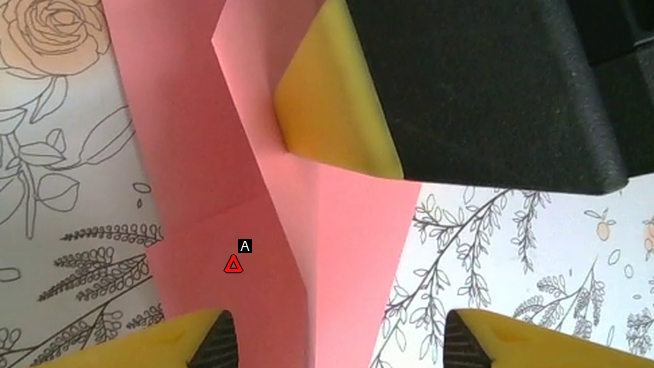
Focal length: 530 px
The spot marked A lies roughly 2.1 inches from the fingertips.
